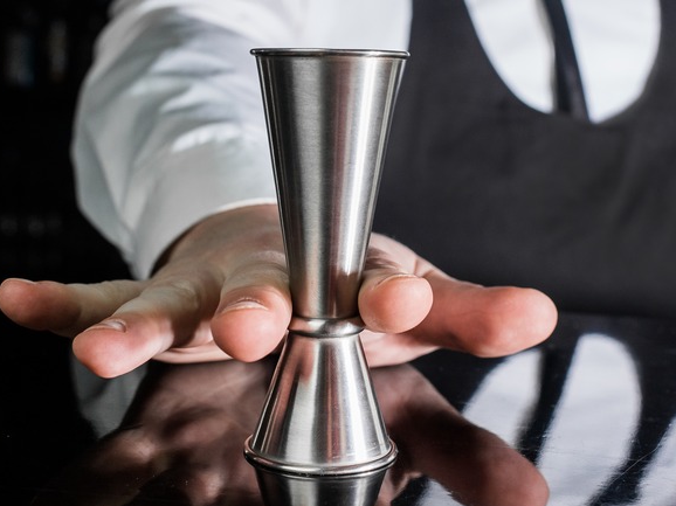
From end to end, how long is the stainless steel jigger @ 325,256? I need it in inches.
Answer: Estimated 4.4 in.
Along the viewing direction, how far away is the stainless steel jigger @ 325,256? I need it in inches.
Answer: I'd estimate 16.3 in.
